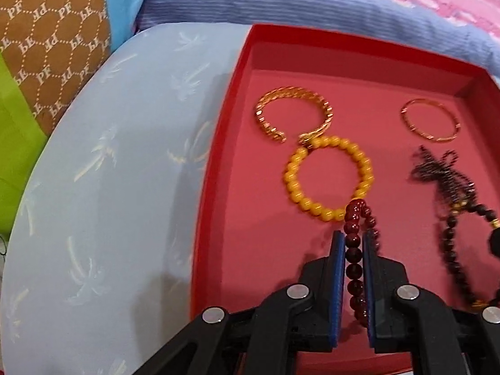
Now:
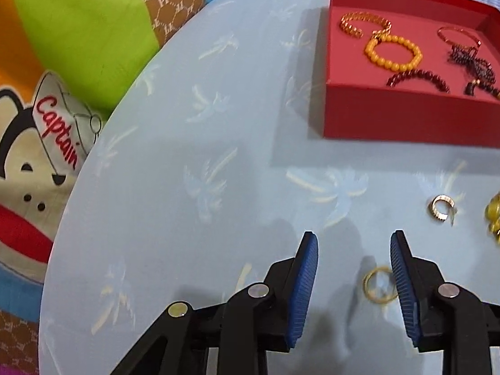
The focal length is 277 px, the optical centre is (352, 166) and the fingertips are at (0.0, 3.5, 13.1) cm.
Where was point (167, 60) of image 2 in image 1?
[46, 171]
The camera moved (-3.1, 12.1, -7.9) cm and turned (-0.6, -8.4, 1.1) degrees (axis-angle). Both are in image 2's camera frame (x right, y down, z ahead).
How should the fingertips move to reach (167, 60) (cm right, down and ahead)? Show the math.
Same point in image 1: (46, 171)
Lens distortion: too large to triangulate
Depth by eye: about 23.0 cm
Right of the camera: about -19.7 cm
Down from the camera: about -11.3 cm
Offset = (right, down, depth) - fingertips = (-19.7, -11.3, 23.0) - (0.0, 3.5, 13.1) = (-19.7, -14.8, 9.9) cm
If I closed now, would that point be between the fingertips? no
